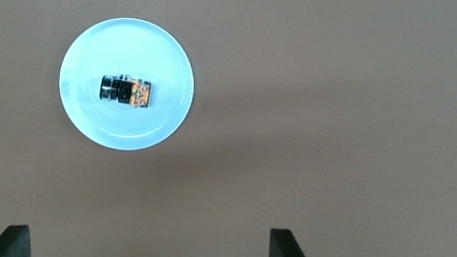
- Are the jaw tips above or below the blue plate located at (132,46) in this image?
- below
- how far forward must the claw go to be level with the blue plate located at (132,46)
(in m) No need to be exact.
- 0.41 m
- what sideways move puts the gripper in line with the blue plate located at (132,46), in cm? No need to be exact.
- left: 5 cm
